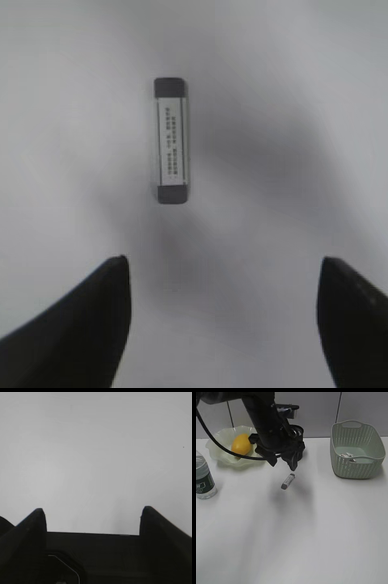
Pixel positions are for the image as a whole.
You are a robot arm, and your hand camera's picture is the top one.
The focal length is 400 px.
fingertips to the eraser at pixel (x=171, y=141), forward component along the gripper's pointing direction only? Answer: 9.3 cm
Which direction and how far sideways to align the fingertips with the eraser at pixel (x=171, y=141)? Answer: left by 2.5 cm
